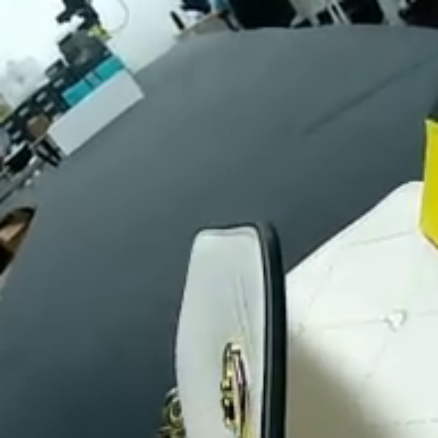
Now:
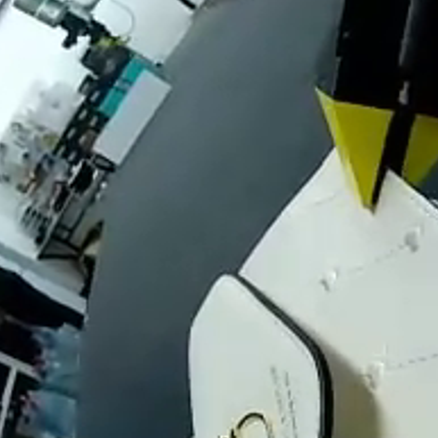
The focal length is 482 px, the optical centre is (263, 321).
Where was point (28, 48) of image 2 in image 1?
[14, 12]
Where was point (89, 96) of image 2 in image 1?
[54, 81]
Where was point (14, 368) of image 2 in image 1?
out of view
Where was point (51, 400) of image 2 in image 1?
out of view
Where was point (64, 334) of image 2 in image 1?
out of view
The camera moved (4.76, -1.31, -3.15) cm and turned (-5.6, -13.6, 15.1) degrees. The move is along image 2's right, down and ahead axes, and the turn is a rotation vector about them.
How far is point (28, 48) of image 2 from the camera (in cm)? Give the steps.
Same point in image 1: (14, 12)
Lens distortion: too large to triangulate
Estimated depth ≈ 427.5 cm
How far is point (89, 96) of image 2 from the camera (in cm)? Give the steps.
Same point in image 1: (54, 81)
Lens distortion: too large to triangulate
Estimated depth ≈ 441.9 cm
